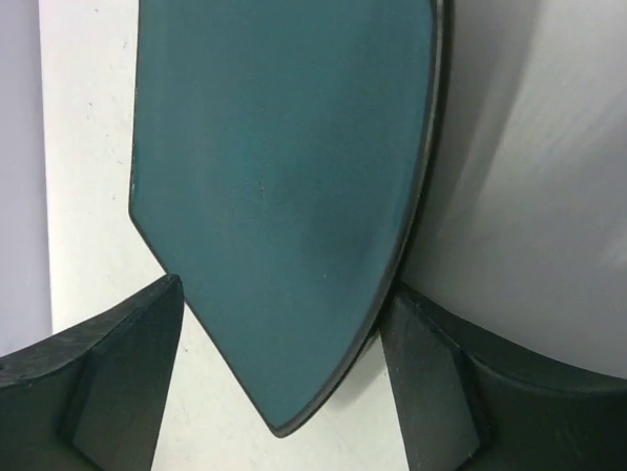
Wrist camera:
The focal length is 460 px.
How far into the scene is point 571,372, counting from the camera? Give it in metres. 0.077 m.
Of the two, point 299,135 and point 501,7, which one is farther back? Point 299,135.
At what distance from the camera does point 238,453 appear? Give it in metres. 0.267 m.
Which object has the greater depth, point 305,213 or point 334,94? Point 305,213.
How far is point 601,135 from me, looking through this camera? Give it in metres. 0.100 m.
